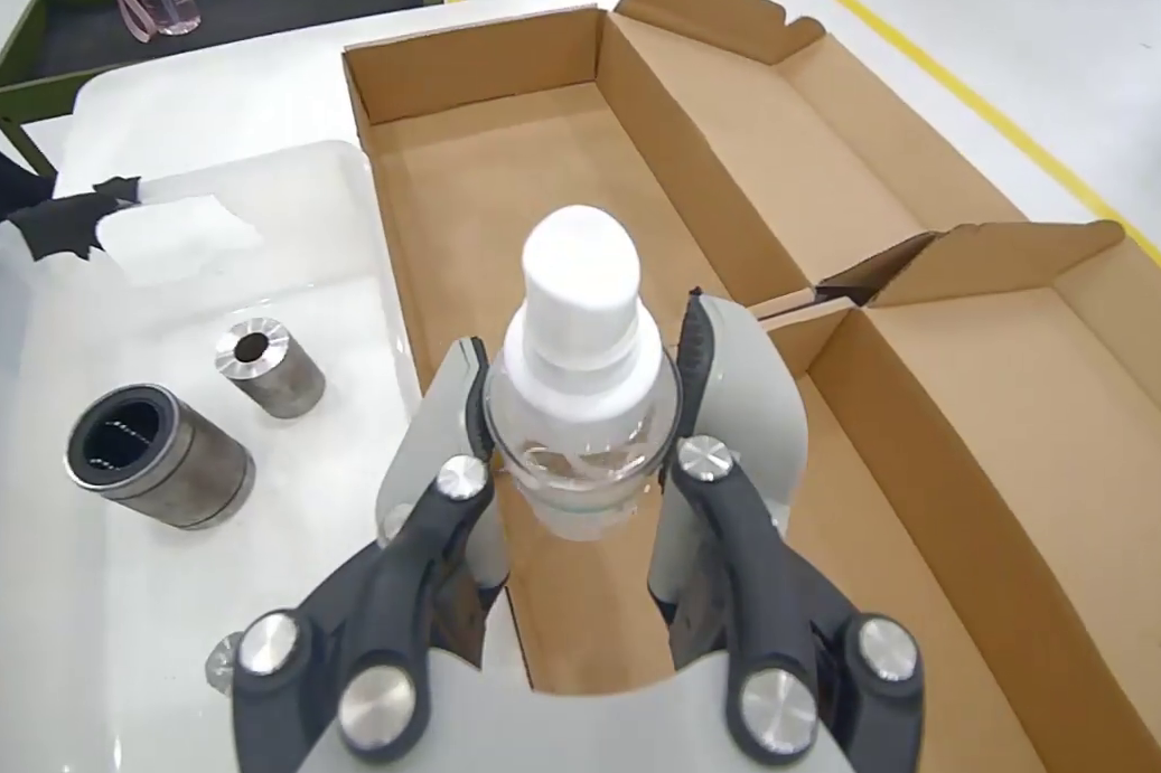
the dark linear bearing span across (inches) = 2
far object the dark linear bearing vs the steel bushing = steel bushing
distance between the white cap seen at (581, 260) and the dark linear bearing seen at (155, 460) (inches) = 10
